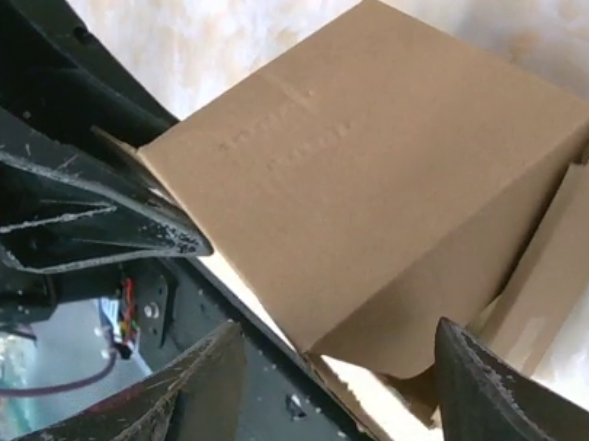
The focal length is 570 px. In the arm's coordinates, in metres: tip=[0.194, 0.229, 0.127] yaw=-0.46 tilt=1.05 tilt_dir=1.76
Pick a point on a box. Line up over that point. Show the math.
Box: at (389, 175)
Spot straight below the gripper: (340, 333)
Gap right in the picture ~ -0.003 m
Gap up in the picture ~ 0.042 m
Picture right, in the arm's axes = (cos(yaw), sin(yaw)) = (cos(-0.46), sin(-0.46)) = (0.896, -0.444)
Picture up, in the arm's axes = (-sin(yaw), cos(yaw)) = (0.444, 0.896)
Move = gap right * picture right + gap up * picture up = -0.003 * (0.896, -0.444) + 0.042 * (0.444, 0.896) = (0.016, 0.039) m
Goal = tip + move = (0.194, 0.229) + (0.016, 0.039) = (0.210, 0.268) m
Distance to move = sqrt(0.016**2 + 0.039**2) = 0.042 m
Already lined up (within 0.02 m)? 0.042 >= 0.02, so no
